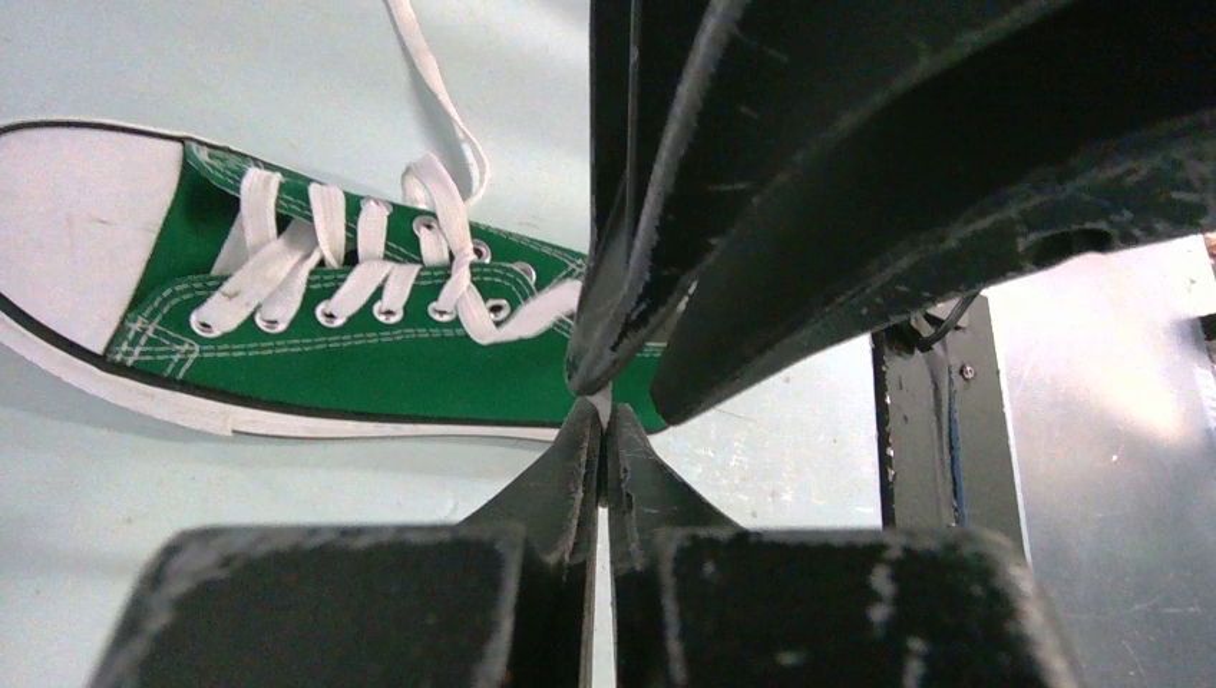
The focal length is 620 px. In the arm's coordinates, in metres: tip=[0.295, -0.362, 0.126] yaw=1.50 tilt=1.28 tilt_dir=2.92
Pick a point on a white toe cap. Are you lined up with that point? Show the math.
White toe cap: pixel (86, 175)
Going straight down, the gripper lands at: (602, 418)
Offset right in the image ≈ -0.132 m
Offset up in the image ≈ 0.073 m
Image right, in the arm's axes = (cos(yaw), sin(yaw)) = (cos(1.50), sin(1.50)) = (0.071, 0.997)
Image up, in the arm's axes = (-sin(yaw), cos(yaw)) = (-0.997, 0.071)
Move = offset right × image right + offset up × image up = -0.132 × (0.071, 0.997) + 0.073 × (-0.997, 0.071) = (-0.082, -0.126) m
New position = tip + move = (0.295, -0.362) + (-0.082, -0.126) = (0.213, -0.488) m
Distance to move = √((-0.082)² + (-0.126)²) = 0.150 m
Lined up (within 0.02 m)? 0.150 ≥ 0.02, so no
